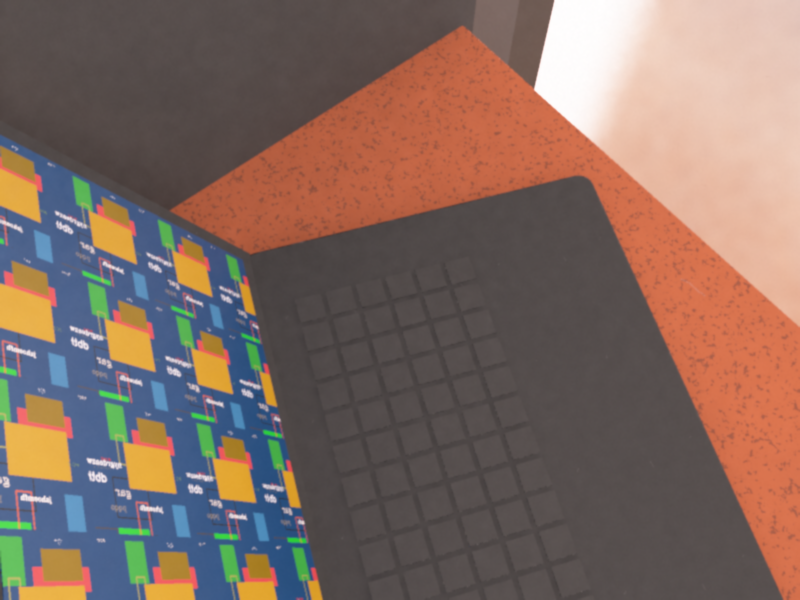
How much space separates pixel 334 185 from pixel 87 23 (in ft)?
0.66

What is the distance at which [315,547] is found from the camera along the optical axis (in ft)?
1.48

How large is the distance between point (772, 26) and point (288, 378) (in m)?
0.40

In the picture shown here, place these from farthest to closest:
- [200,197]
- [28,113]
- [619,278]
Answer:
1. [200,197]
2. [619,278]
3. [28,113]

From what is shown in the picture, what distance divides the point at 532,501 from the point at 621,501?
0.161 feet

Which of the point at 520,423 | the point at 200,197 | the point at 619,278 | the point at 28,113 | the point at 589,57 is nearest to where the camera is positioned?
the point at 28,113

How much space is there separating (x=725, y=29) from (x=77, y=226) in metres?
0.47

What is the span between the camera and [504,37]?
4.134 feet

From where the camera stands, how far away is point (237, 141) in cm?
55.2

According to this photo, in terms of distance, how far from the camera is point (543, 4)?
123.2 cm

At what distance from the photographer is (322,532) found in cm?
45.7

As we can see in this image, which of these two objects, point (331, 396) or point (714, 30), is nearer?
point (331, 396)

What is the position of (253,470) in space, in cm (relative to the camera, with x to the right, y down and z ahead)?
(-7.4, 8.6, 42.9)

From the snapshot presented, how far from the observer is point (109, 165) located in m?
0.49

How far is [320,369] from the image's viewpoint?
19.55 inches

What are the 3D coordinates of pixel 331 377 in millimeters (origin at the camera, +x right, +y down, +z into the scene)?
(-40, 45, 495)

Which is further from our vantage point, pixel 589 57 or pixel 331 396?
pixel 589 57

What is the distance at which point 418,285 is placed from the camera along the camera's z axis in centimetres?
52.2

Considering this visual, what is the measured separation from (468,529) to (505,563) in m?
0.03

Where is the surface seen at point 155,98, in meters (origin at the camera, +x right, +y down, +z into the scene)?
(-0.136, -0.112, 0.474)

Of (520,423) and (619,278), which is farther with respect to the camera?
(619,278)

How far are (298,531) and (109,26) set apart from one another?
271 millimetres

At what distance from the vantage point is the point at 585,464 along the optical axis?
0.47 meters
